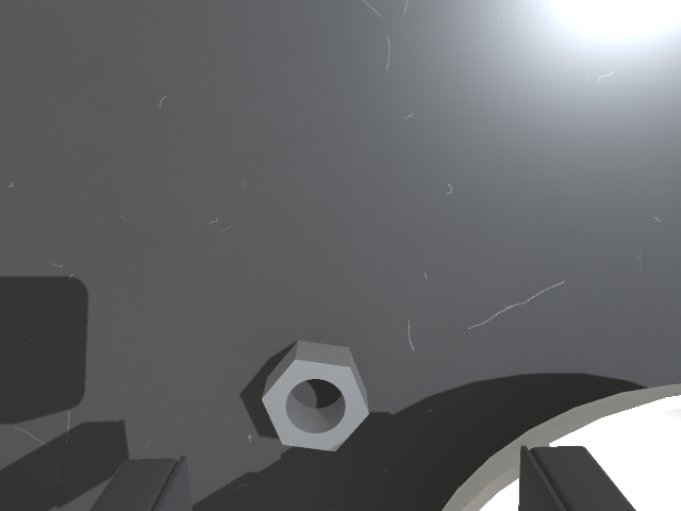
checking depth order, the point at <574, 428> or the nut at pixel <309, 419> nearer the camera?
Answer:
I'd say the point at <574, 428>.
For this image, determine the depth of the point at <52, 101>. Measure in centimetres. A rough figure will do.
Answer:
Roughly 14 centimetres from the viewpoint.
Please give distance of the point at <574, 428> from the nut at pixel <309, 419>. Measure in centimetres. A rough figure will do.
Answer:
Close to 7 centimetres.
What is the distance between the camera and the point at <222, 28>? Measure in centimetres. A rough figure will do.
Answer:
Maybe 13 centimetres.
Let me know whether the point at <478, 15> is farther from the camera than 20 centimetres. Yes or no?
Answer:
no
